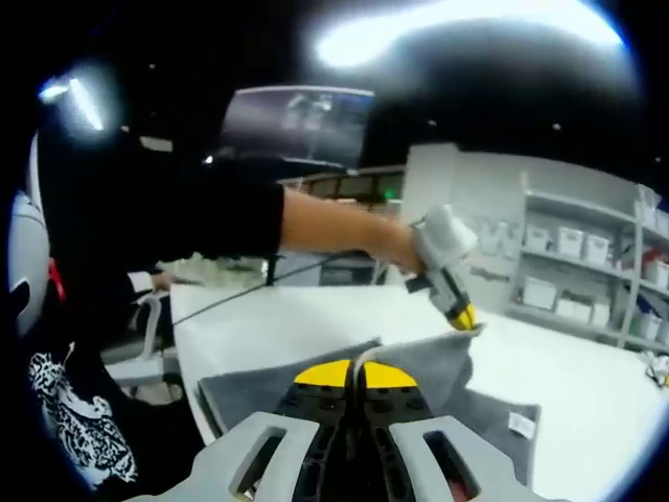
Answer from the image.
true distance point x=353, y=351 to point x=390, y=173:
386.0 centimeters.
line length point x=467, y=177 to point x=316, y=360:
306.7 centimeters.
depth reading for point x=316, y=360:
32.7 centimeters.
point x=390, y=173 distance from viewpoint:
373.6 centimeters.
more distant: point x=467, y=177 or point x=336, y=104:
Point x=467, y=177.
